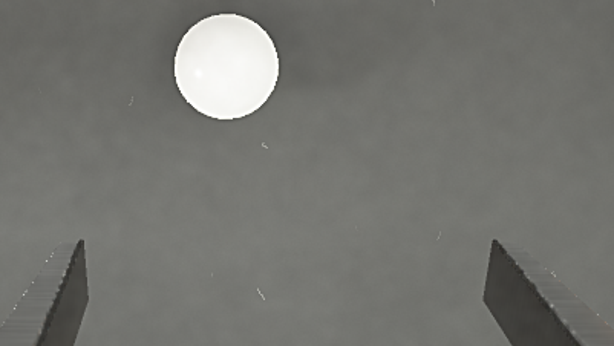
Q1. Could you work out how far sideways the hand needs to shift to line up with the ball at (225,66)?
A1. left: 0.8 cm

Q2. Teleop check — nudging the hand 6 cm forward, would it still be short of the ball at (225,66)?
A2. yes

